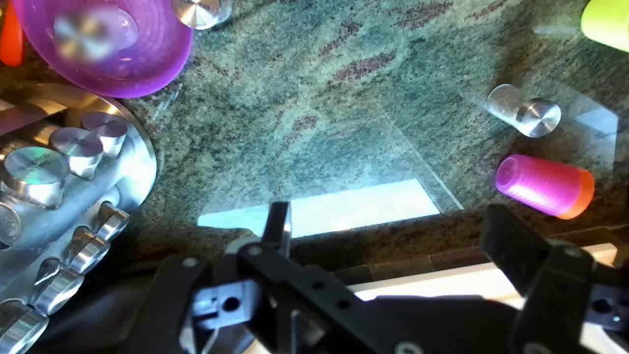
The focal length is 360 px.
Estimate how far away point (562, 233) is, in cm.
61.2
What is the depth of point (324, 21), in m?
0.432
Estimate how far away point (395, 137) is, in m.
0.507
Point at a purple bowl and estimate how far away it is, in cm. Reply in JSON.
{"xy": [128, 77], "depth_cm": 43.5}
